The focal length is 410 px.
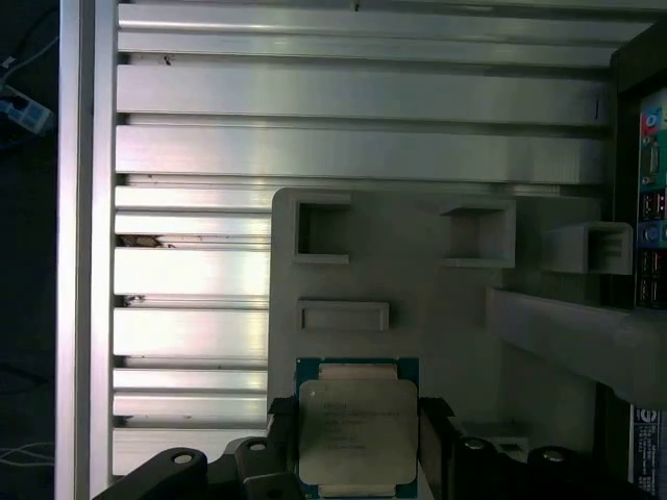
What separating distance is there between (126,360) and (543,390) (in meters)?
0.276

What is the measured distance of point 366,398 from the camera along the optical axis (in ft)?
0.473

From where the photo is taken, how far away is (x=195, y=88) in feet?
0.877

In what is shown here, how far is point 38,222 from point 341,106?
109.6 centimetres

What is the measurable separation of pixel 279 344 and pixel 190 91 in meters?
0.174

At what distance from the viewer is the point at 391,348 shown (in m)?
0.267

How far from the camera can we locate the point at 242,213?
270 mm

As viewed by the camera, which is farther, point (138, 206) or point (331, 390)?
point (138, 206)

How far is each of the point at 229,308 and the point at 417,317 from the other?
0.402ft

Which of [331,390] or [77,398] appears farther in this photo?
[77,398]

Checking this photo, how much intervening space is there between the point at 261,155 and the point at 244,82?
0.161 ft

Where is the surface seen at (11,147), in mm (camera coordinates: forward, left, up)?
(1037, 818, 274)

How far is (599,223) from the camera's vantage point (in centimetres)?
23.2

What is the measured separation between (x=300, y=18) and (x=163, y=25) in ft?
0.295

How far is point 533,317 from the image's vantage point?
0.703 ft

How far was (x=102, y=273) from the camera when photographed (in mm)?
266

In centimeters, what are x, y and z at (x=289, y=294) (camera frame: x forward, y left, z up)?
(26.4, 2.8, -2.5)

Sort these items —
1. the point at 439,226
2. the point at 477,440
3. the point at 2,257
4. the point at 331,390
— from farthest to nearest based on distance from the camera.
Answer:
1. the point at 2,257
2. the point at 439,226
3. the point at 331,390
4. the point at 477,440

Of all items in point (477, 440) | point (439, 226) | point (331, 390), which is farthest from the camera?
point (439, 226)

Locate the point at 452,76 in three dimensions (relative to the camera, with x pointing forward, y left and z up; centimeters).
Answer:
(27.2, -7.9, 11.9)

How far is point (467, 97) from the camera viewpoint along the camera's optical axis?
0.273 metres

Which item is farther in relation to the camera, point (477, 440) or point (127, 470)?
point (127, 470)

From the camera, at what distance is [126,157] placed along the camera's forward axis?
267 mm
